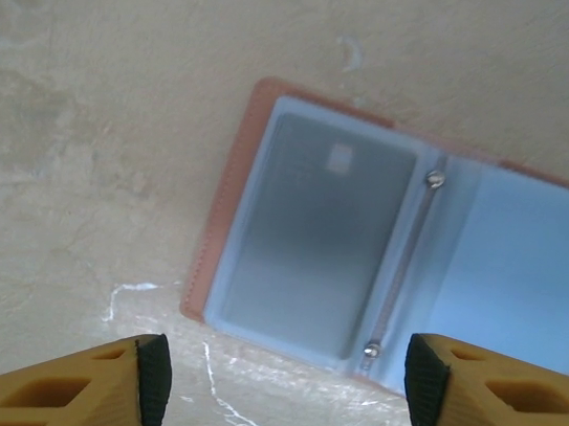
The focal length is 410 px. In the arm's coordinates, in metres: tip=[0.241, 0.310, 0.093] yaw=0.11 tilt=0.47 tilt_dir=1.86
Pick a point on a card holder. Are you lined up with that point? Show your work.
Card holder: at (539, 260)
Where the gripper would land: (304, 288)
Gap right in the picture ≈ 0.089 m
Gap up in the picture ≈ 0.012 m
Picture right, in the arm's axes = (cos(yaw), sin(yaw)) = (cos(0.11), sin(0.11)) = (0.994, 0.110)
Picture up, in the arm's axes = (-sin(yaw), cos(yaw)) = (-0.110, 0.994)
Move = gap right * picture right + gap up * picture up = 0.089 * (0.994, 0.110) + 0.012 * (-0.110, 0.994) = (0.087, 0.022) m
Target = tip + move = (0.241, 0.310) + (0.087, 0.022) = (0.328, 0.332) m
Length of the move = sqrt(0.087^2 + 0.022^2) = 0.090 m
Lined up (within 0.02 m)? 0.090 >= 0.02, so no
